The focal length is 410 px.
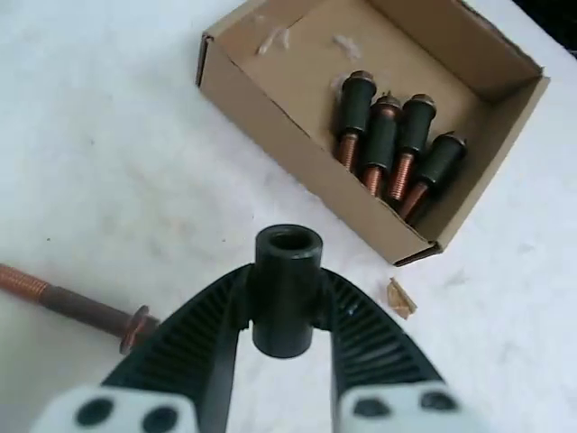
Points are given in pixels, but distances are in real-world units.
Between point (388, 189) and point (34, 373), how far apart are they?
0.667ft

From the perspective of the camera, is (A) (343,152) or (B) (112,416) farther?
(A) (343,152)

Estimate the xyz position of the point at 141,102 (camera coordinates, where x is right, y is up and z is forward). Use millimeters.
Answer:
(-88, 65, 231)

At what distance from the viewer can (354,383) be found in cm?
8.4

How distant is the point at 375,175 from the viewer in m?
0.248

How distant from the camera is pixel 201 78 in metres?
0.240

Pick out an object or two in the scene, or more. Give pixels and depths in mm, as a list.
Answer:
- black sleeve (287,289): 118 mm
- cardboard box (297,149): 224 mm
- bolt (77,308): 175 mm
- small cardboard scrap (398,299): 227 mm

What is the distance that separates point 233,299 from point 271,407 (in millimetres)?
94

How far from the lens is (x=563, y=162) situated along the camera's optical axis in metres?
0.322

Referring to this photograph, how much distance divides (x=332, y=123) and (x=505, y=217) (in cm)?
13.4

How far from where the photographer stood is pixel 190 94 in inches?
9.57

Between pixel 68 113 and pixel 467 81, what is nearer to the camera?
pixel 68 113

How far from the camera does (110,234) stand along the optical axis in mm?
195

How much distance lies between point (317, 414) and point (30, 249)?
15.1 centimetres

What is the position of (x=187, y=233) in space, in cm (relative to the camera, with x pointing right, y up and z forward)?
(-5.6, -0.8, 20.7)

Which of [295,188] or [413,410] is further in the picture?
[295,188]

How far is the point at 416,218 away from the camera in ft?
0.829

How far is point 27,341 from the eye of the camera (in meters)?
0.167
